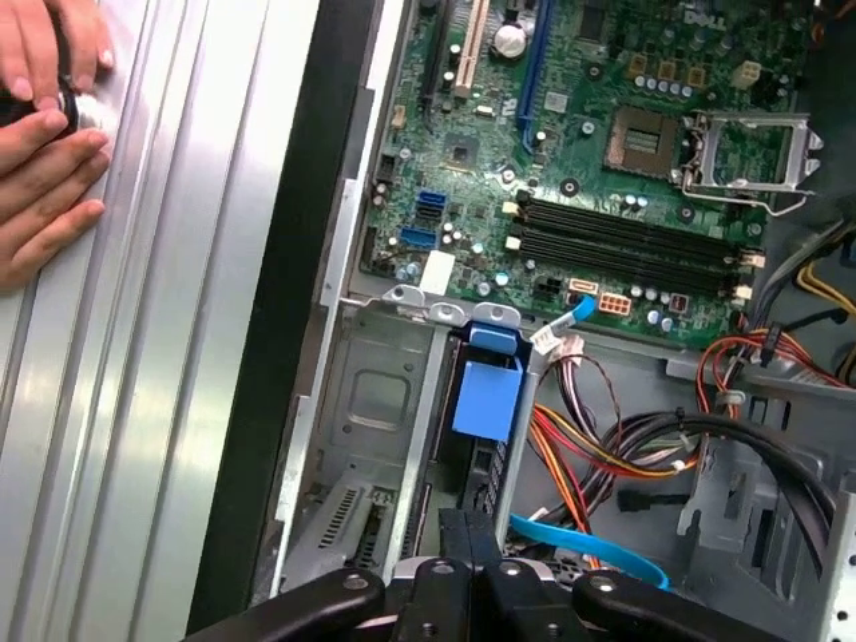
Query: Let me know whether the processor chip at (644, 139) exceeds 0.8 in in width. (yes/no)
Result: Yes
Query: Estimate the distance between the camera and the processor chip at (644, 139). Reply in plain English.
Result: Close to 12.8 in.
